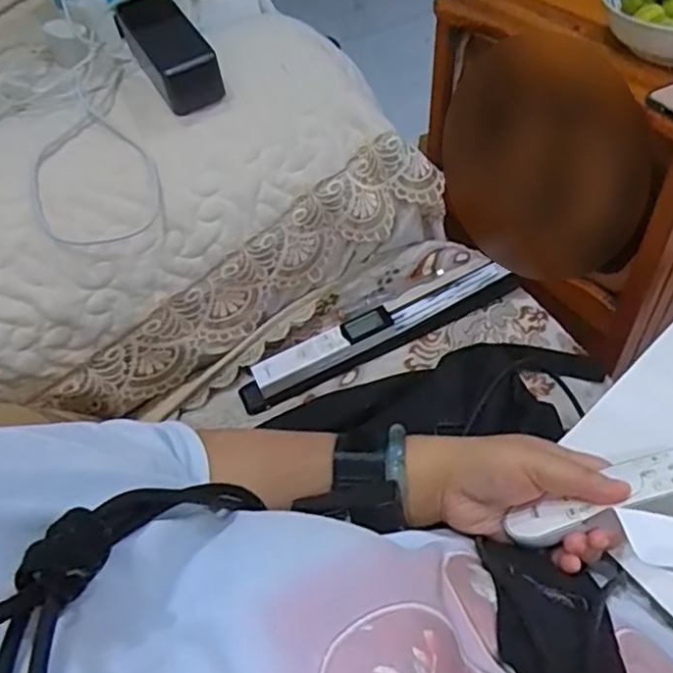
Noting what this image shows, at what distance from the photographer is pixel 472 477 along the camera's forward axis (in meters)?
0.423

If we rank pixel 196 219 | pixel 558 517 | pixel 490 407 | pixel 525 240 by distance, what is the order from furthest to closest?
1. pixel 525 240
2. pixel 196 219
3. pixel 490 407
4. pixel 558 517

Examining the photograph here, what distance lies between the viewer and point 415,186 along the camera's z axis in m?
0.682

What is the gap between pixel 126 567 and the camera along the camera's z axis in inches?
9.42

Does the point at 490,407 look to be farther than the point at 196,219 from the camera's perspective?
No

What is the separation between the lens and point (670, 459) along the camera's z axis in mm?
410

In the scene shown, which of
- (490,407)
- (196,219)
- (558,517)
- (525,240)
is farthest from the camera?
(525,240)

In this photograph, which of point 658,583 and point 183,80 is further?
point 183,80

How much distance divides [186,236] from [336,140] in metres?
0.174

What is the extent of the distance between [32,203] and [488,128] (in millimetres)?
623

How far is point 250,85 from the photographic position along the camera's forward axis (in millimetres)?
605

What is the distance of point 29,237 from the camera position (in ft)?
1.809

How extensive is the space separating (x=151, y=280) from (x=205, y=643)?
0.406 metres

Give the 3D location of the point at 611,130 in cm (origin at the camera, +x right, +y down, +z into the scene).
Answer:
(36.1, -26.9, 79.1)

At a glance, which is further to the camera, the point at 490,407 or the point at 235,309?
the point at 235,309

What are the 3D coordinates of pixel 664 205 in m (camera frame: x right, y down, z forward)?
(0.353, -0.141, 0.653)

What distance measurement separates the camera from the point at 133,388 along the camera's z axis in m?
0.630

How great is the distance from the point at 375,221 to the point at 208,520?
1.407 feet

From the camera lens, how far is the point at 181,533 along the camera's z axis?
27.5 cm

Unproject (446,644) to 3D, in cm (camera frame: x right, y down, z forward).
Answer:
(4.5, 12.2, 26.4)

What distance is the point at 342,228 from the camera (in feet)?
2.144

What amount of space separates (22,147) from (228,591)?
485 mm

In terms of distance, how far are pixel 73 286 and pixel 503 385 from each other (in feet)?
1.261
